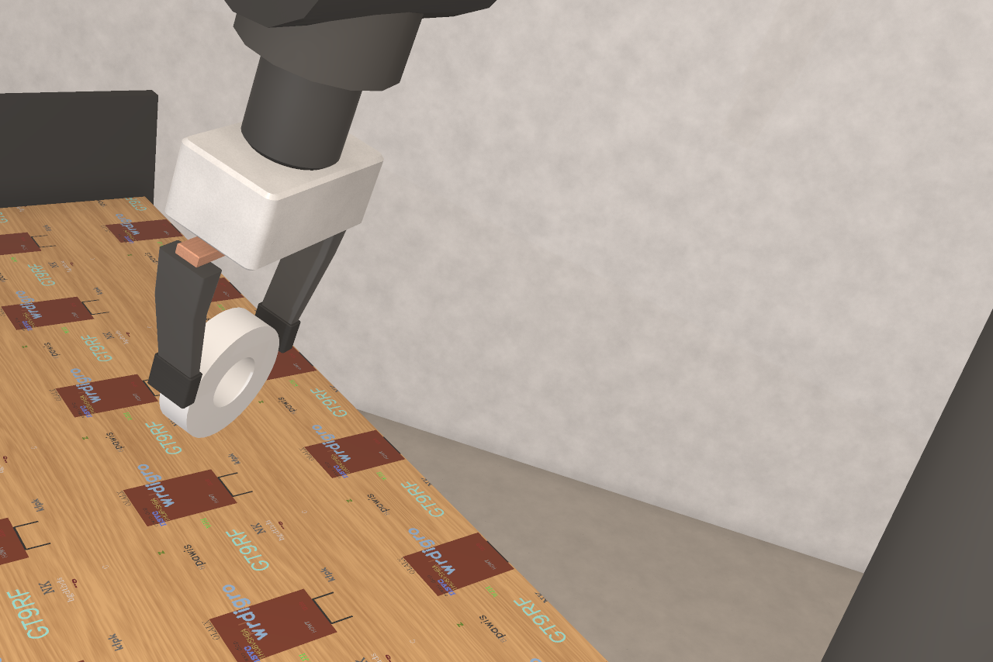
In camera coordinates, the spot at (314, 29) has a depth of forty-six centimetres.
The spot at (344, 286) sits two hundred sixty-five centimetres from the camera.
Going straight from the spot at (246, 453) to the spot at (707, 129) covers one hundred fifty-one centimetres.
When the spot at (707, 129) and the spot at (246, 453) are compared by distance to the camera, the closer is the spot at (246, 453).
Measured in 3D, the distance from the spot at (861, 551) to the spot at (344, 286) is one hundred thirty-three centimetres.
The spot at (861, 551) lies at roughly two hundred fifty-four centimetres from the camera.
